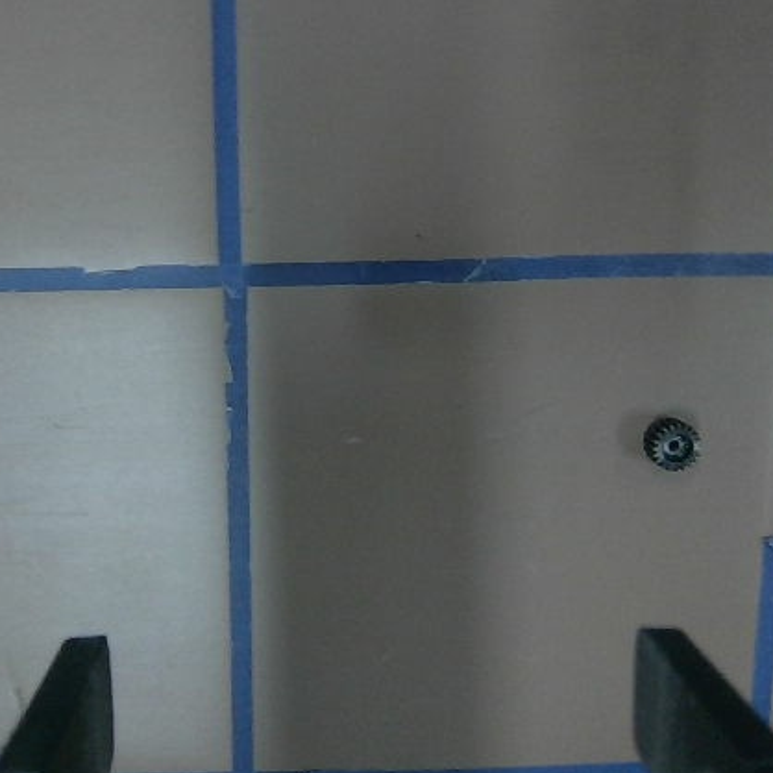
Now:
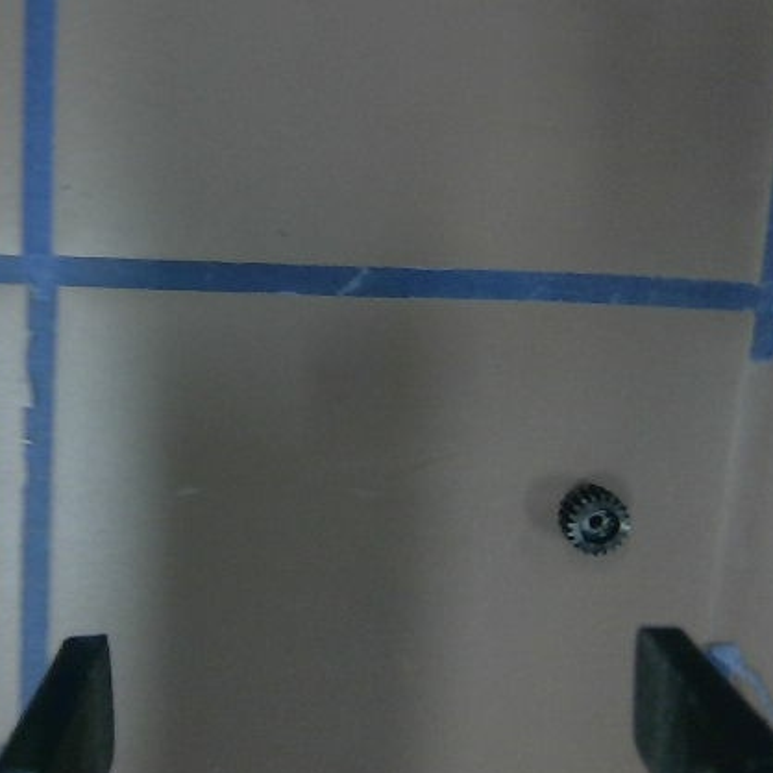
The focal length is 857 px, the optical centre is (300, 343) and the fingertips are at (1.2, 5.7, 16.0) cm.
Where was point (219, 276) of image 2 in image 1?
[371, 272]
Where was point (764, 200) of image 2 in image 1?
out of view
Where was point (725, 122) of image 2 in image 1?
[757, 130]
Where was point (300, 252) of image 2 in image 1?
[434, 250]
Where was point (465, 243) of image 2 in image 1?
[560, 236]
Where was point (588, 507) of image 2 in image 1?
[667, 435]
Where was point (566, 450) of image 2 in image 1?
[647, 392]
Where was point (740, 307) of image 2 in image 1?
out of view
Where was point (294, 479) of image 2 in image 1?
[435, 427]
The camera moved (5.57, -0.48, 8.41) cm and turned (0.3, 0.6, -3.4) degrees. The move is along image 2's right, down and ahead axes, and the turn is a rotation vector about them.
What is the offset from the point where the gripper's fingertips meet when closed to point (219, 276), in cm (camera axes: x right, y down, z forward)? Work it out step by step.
Same point in image 1: (371, 272)
Lens distortion: small
Without the rotation = (371, 272) rotated by (-0.3, -0.6, 3.4) degrees = (366, 281)
Parallax in x = 366 - 219 = 147 px
Pixels from centre = 366 - 300 = 66 px
Depth = (focal length * move right - pixels from centre * move ahead) / parallax = (857 * 5.57 - 66 * 8.41) / 147 = (4773.49 - 555.06) / 147 = 4218.43 / 147 = 28.7 cm
Right of the camera = (x - centre x) * depth / focal length = (219 - 300) * 28.7 / 857 = -2.7 cm
Down from the camera = (y - centre y) * depth / focal length = (276 - 343) * 28.7 / 857 = -2.2 cm
From the fingertips = (right, down, depth) - fingertips = (-2.7, -2.2, 28.7) - (1.2, 5.7, 16.0) = (-3.9, -7.9, 12.7) cm
Would the fingertips close on that exact spot? no
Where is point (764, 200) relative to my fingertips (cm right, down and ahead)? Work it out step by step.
Same point in image 1: out of view, so can't triangulate
Estimated depth ~ 28.2 cm
Right of the camera = (x - centre x) * depth / focal length = (764 - 300) * 28.2 / 857 = 15.3 cm
Down from the camera = (y - centre y) * depth / focal length = (200 - 343) * 28.2 / 857 = -4.7 cm
From the fingertips = (right, down, depth) - fingertips = (15.3, -4.7, 28.2) - (1.2, 5.7, 16.0) = (14.1, -10.4, 12.2) cm
Would the fingertips close on that exact spot? no
